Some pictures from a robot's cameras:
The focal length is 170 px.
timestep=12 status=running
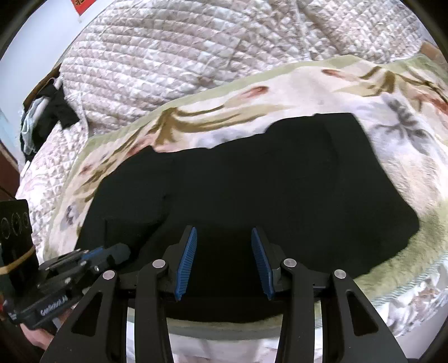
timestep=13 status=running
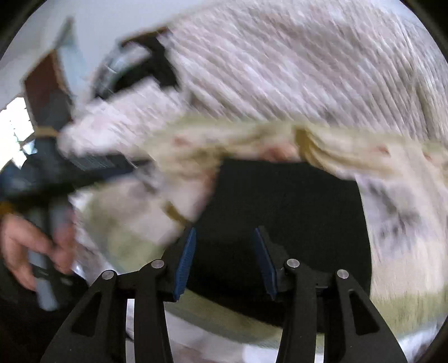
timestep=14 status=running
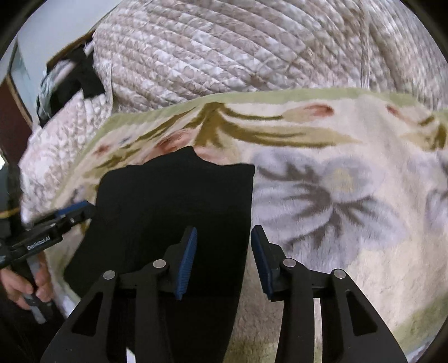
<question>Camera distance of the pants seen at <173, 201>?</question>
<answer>The image puts the pants seen at <173, 201> at a depth of 17.1cm.</answer>
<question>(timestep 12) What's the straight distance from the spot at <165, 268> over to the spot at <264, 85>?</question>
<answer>The real-world distance between the spot at <165, 268> and the spot at <264, 85> is approximately 36.4cm.</answer>
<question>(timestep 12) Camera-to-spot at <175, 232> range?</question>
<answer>From the lens, the spot at <175, 232> is about 15.8cm away.</answer>
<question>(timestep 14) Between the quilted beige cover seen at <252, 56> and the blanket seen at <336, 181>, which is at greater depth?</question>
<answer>Of the pair the quilted beige cover seen at <252, 56> and the blanket seen at <336, 181>, the one farther out is the quilted beige cover.</answer>
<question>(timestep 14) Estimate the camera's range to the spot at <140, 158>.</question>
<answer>In camera coordinates, the spot at <140, 158> has a depth of 29.2cm.</answer>
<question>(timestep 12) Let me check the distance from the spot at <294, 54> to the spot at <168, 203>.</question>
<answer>As the crow flies, the spot at <294, 54> to the spot at <168, 203> is 49.6cm.</answer>
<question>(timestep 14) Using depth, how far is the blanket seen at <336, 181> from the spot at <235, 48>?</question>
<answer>Straight-line distance, the blanket seen at <336, 181> to the spot at <235, 48>: 37.8cm.</answer>
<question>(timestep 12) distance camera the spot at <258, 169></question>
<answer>The distance between the lens and the spot at <258, 169> is 16.5cm.</answer>
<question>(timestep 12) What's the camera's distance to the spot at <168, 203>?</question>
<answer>Relative to the camera, the spot at <168, 203> sits at a depth of 18.4cm.</answer>
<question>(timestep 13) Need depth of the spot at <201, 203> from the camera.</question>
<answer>In camera coordinates, the spot at <201, 203> has a depth of 26.4cm.</answer>
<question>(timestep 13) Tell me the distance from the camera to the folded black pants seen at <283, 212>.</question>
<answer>The camera sees the folded black pants seen at <283, 212> at a depth of 19.4cm.</answer>
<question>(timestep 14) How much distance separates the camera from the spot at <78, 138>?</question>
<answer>The spot at <78, 138> appears at a camera distance of 37.2cm.</answer>
